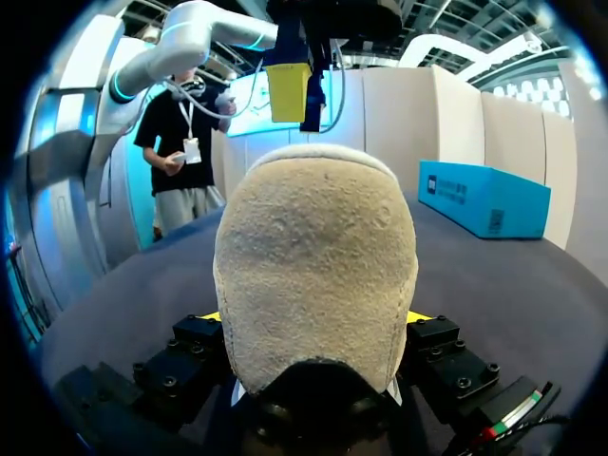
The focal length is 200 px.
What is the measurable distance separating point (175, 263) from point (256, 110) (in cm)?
179.6

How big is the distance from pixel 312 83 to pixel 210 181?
0.920 meters

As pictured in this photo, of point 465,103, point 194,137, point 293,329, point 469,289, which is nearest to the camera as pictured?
point 293,329

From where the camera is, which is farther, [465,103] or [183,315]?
[465,103]

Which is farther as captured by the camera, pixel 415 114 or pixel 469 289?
pixel 415 114

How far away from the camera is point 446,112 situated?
1.196 m

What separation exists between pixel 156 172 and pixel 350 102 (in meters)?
1.724

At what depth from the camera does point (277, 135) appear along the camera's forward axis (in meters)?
1.898

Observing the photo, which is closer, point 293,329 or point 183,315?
point 293,329

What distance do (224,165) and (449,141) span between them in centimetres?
237.2

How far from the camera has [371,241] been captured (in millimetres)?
53

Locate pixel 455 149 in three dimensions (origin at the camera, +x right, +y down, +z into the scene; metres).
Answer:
(1.200, -0.732, 1.318)

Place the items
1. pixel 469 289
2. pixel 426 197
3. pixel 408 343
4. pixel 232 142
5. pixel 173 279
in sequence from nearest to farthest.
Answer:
pixel 408 343 < pixel 469 289 < pixel 173 279 < pixel 426 197 < pixel 232 142

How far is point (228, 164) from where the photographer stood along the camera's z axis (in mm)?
2084

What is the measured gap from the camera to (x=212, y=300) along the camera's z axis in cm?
16.8

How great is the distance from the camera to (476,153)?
1.373 m

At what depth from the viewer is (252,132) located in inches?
64.11

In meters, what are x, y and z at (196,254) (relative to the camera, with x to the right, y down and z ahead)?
(-0.183, 0.031, 0.262)

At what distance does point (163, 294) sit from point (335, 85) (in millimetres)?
2064

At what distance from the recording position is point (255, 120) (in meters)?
1.571

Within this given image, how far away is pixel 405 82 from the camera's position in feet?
4.182

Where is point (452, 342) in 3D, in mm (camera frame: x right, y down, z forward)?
(57, 46, 61)

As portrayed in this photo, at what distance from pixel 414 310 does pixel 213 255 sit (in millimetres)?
264
